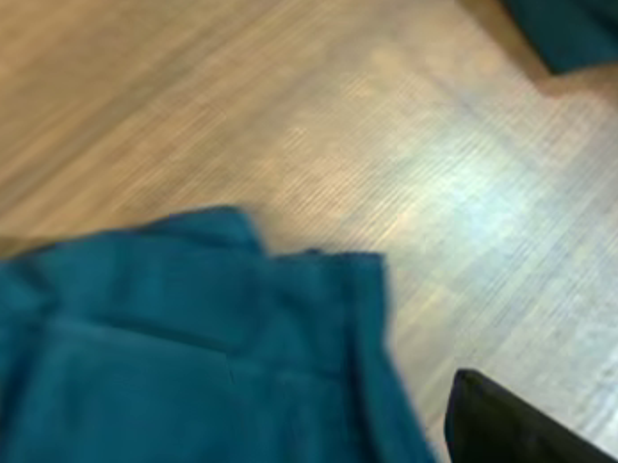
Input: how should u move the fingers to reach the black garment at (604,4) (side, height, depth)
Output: right by 6.8 in, up by 1.4 in and forward by 7.9 in
